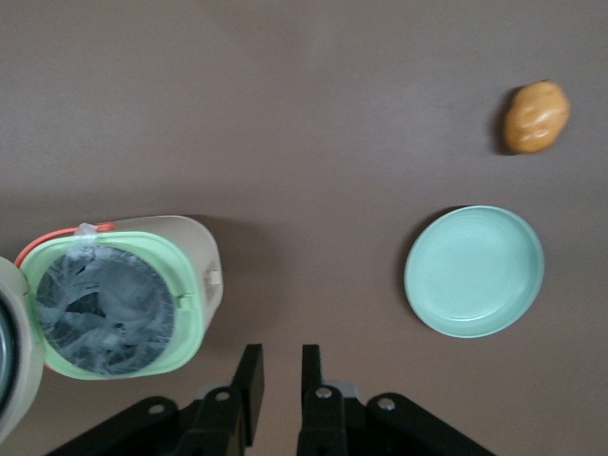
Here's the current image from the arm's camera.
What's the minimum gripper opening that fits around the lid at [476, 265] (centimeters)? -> 19.9
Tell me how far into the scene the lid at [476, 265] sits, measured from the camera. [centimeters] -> 53.3
